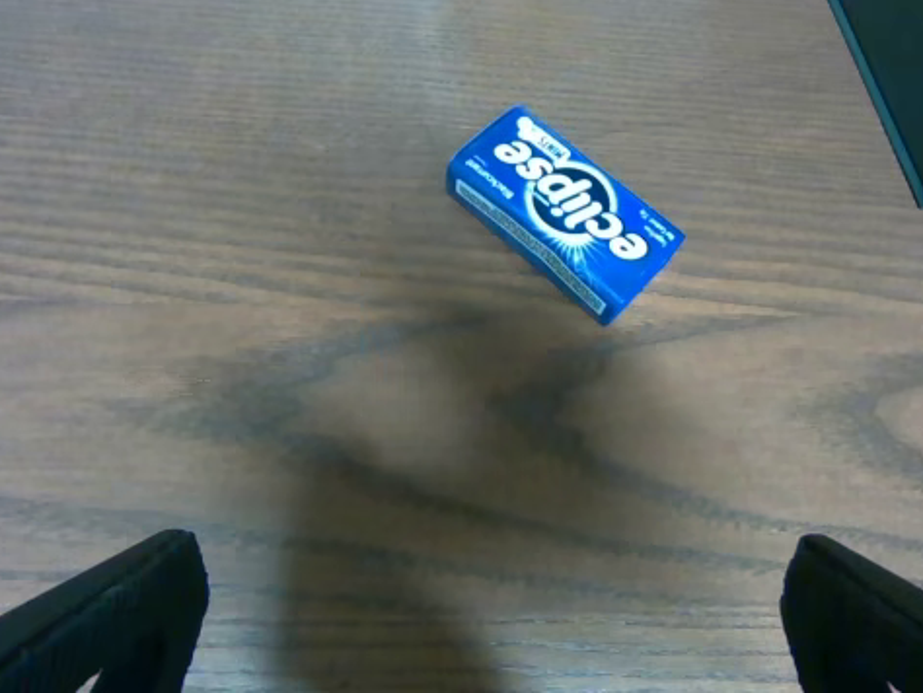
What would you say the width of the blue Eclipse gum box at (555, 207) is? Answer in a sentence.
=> To fit around the blue Eclipse gum box at (555, 207), the fingers should spread 39 millimetres.
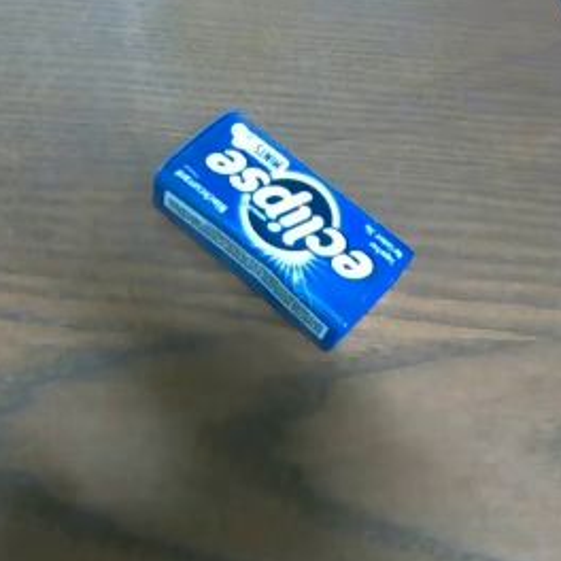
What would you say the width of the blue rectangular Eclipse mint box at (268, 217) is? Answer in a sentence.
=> To fit around the blue rectangular Eclipse mint box at (268, 217), the fingers should spread 39 millimetres.
